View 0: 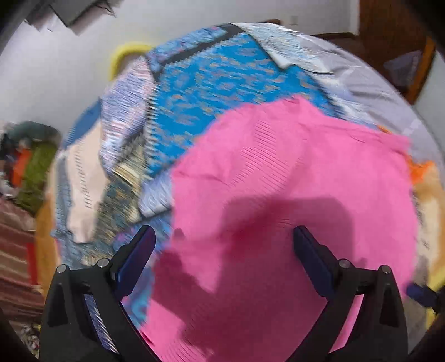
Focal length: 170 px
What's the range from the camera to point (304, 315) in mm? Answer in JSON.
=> {"value_mm": 80}
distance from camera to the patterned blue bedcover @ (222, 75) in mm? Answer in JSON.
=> {"value_mm": 252}
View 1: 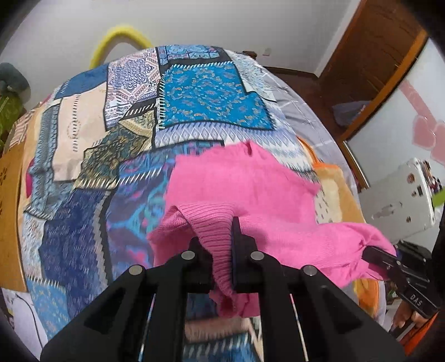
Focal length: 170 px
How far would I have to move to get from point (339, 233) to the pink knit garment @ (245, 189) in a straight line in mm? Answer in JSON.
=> {"value_mm": 141}
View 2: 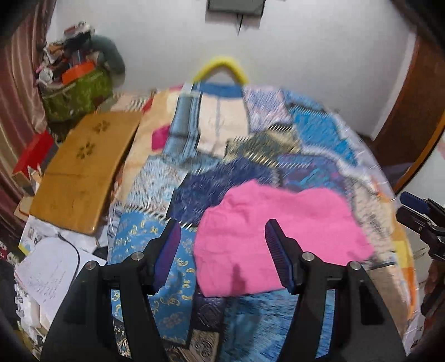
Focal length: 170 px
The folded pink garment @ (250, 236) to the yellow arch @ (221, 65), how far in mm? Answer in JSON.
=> {"value_mm": 1366}
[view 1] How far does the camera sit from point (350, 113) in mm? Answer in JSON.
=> {"value_mm": 1183}
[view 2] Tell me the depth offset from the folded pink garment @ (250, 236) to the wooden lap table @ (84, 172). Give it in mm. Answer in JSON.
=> {"value_mm": 155}
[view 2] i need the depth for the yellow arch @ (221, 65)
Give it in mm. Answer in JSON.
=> {"value_mm": 1158}
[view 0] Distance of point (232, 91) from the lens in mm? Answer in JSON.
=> {"value_mm": 223}
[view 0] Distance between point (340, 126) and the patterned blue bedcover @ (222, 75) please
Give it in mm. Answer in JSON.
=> {"value_mm": 205}
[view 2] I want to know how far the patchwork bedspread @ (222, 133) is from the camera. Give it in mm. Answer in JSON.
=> {"value_mm": 530}
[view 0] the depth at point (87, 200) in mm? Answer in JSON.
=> {"value_mm": 303}
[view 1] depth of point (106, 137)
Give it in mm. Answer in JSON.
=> {"value_mm": 305}
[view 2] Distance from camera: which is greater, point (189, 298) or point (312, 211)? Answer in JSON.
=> {"value": "point (312, 211)"}
